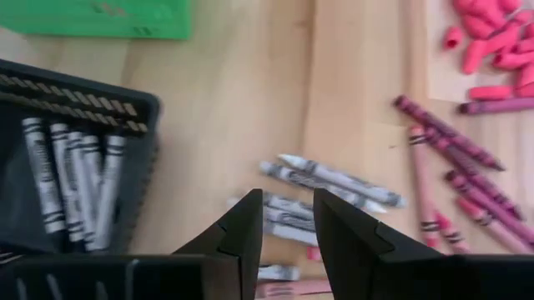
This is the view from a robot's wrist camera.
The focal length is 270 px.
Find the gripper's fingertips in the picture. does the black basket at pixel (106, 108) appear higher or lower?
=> higher
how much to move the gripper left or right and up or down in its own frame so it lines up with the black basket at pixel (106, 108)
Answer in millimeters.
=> left: 102 millimeters, then up: 25 millimeters
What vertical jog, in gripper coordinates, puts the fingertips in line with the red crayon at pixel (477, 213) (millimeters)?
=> down: 50 millimeters
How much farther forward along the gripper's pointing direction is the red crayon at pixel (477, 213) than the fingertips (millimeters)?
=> 63 millimeters
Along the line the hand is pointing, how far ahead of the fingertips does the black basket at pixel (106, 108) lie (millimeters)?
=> 56 millimeters
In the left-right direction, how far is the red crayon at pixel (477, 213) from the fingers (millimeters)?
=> right: 135 millimeters
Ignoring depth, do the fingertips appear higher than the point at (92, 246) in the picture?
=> yes
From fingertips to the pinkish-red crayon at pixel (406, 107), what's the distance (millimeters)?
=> 140 millimeters
